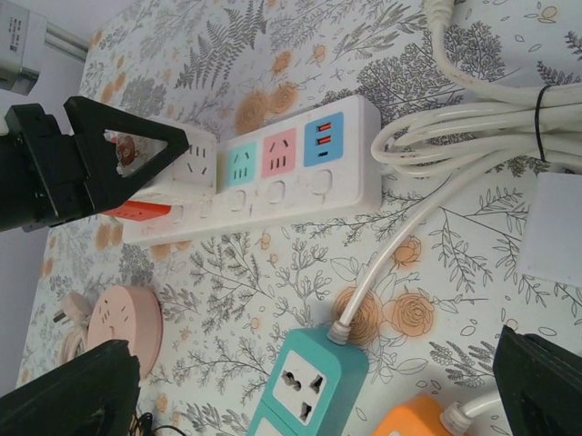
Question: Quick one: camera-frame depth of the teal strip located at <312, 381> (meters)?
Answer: 0.238m

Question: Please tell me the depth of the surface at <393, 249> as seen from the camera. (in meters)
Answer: 0.233m

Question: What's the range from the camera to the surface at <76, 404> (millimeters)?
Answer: 77mm

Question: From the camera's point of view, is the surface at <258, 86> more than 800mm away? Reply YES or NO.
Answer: NO

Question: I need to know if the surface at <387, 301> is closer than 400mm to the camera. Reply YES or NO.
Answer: YES

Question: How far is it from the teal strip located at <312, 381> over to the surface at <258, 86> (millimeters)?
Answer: 272mm

